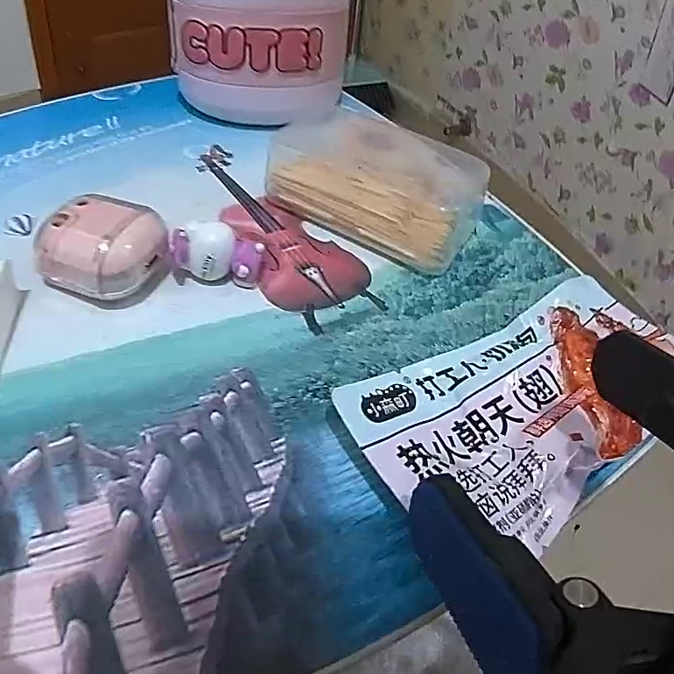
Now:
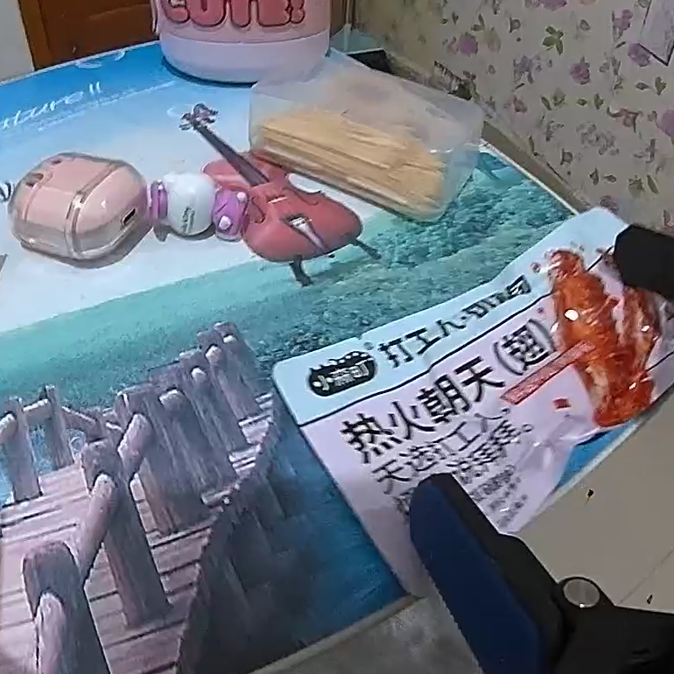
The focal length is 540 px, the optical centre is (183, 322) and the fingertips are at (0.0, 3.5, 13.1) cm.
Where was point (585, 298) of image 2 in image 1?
[583, 349]
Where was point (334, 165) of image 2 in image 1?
[346, 216]
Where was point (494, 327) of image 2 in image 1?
[511, 370]
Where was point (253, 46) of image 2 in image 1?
[270, 91]
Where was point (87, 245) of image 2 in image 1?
[112, 287]
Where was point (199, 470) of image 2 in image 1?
[217, 508]
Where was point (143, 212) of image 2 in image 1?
[165, 257]
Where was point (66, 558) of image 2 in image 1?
[92, 587]
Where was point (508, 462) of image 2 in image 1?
[535, 486]
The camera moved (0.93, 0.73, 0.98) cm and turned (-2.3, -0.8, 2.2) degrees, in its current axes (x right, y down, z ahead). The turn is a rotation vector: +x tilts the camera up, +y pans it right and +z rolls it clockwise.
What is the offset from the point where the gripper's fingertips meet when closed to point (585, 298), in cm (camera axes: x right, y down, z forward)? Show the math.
Match in image 1: (583, 349)
Lens distortion: too large to triangulate
Depth by eye ~ 14.8 cm
Right of the camera ~ 13.8 cm
Down from the camera ~ -0.8 cm
Offset = (right, down, depth) - fingertips = (13.8, -0.8, 14.8) - (0.0, 3.5, 13.1) = (13.8, -4.3, 1.7) cm
Is that point where the fingertips would close? no
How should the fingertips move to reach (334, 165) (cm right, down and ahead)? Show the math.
Match in image 1: (346, 216)
Lens distortion: too large to triangulate
Depth by eye ~ 20.6 cm
Right of the camera ~ 6.1 cm
Down from the camera ~ -6.3 cm
Offset = (right, down, depth) - fingertips = (6.1, -6.3, 20.6) - (0.0, 3.5, 13.1) = (6.1, -9.8, 7.5) cm
Is that point where the fingertips would close? no
